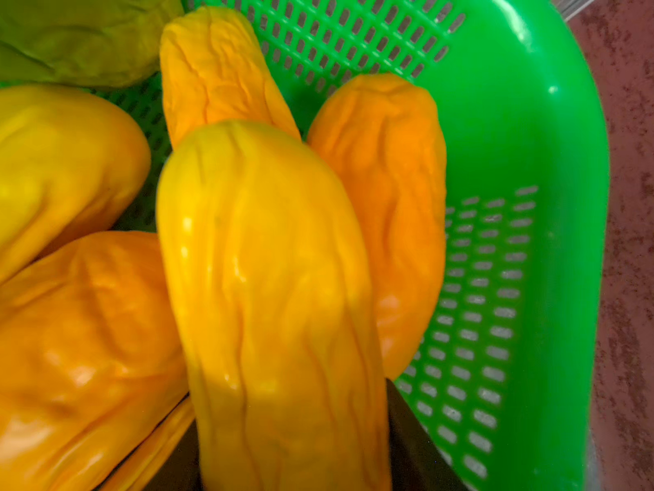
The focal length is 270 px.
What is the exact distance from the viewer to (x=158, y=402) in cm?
8.4

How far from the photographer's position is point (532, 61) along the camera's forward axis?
11.7cm

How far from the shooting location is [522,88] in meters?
0.123

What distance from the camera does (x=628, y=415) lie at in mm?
274

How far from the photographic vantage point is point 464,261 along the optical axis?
139 millimetres

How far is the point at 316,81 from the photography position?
0.164m

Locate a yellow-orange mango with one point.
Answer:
(272, 275)

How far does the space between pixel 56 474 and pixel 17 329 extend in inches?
1.47

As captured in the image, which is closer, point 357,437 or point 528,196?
point 357,437

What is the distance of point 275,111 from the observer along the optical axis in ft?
0.363

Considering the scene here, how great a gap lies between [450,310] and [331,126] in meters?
0.095

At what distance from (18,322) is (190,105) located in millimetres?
83

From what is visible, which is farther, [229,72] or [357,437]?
[229,72]

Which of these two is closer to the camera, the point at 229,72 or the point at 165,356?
the point at 165,356

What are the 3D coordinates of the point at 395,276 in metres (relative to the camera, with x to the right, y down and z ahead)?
(0.025, 0.011, 0.103)

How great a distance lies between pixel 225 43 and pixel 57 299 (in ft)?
0.351

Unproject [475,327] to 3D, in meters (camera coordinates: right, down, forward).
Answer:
(0.062, 0.032, 0.122)

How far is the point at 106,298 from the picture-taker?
81 mm
